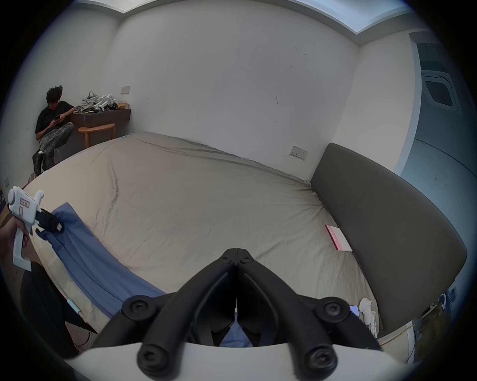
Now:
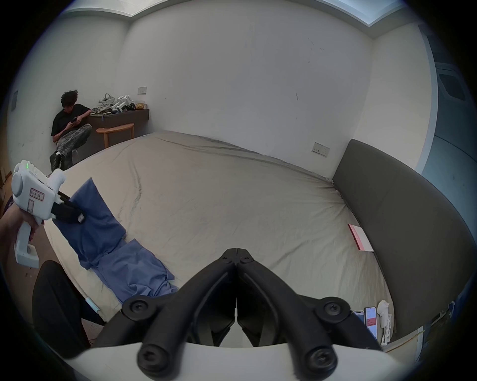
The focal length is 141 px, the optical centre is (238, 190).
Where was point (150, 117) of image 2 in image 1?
[131, 117]
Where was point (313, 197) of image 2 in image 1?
[290, 199]
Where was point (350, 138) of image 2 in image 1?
[328, 142]
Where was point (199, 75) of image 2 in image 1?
[182, 76]
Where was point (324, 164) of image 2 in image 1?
[301, 167]
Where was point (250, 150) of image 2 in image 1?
[228, 153]
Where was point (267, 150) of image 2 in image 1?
[245, 153]
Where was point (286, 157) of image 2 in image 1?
[264, 160]
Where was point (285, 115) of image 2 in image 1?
[264, 118]
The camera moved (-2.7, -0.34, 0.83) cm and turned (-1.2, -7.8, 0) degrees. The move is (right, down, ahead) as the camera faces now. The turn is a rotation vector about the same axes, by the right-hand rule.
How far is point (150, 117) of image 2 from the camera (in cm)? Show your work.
In image 1: (131, 117)
Lens distortion: too large to triangulate
Depth ≈ 139.6 cm
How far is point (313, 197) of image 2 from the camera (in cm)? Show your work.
In image 1: (290, 199)
Lens distortion: too large to triangulate
Depth ≈ 87.1 cm
